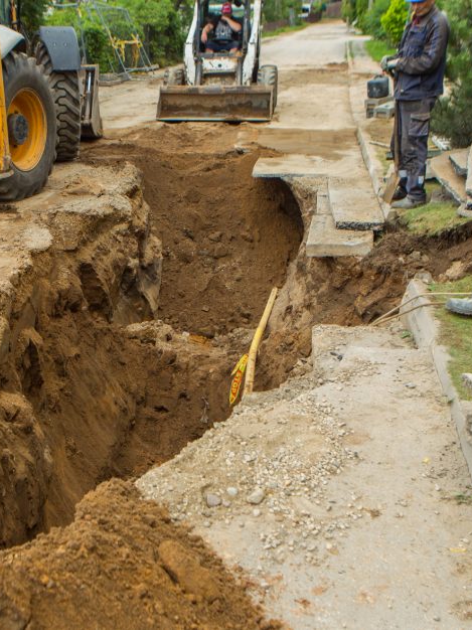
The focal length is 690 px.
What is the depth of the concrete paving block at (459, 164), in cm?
684.8
